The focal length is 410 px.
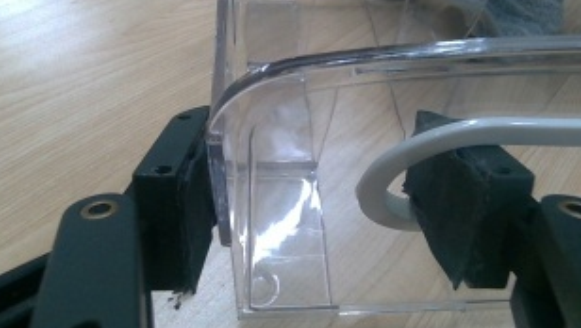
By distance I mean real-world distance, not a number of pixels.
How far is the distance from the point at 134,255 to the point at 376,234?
15.4cm

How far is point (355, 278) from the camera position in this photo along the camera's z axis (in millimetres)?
193

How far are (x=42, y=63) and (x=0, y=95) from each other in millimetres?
32

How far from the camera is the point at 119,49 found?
26.6 cm

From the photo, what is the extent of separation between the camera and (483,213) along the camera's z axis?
0.261 feet

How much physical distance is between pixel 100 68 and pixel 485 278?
248mm

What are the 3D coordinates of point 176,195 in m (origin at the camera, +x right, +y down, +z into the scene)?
(-0.022, 0.006, 0.078)

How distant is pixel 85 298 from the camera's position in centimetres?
5.7

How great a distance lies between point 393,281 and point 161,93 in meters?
0.17

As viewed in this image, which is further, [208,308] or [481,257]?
[208,308]

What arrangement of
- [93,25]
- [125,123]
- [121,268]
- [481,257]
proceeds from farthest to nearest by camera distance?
[93,25], [125,123], [481,257], [121,268]

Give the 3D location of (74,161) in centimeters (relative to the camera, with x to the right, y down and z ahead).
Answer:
(-11.4, -0.2, 21.5)

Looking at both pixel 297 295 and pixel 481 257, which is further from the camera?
pixel 297 295

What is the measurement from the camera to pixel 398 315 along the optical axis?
0.18 meters

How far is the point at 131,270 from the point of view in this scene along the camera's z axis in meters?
0.06

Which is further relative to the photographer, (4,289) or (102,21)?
(102,21)

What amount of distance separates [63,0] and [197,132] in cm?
26.8

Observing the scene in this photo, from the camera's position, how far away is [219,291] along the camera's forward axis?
0.18 meters

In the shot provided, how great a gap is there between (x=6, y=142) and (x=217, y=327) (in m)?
0.15

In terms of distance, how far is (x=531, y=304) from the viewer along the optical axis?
7.4 centimetres

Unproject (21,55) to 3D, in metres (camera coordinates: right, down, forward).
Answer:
(-0.172, -0.069, 0.256)

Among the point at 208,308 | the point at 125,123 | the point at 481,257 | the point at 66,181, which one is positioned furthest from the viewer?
the point at 125,123

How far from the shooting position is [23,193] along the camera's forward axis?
7.96 inches
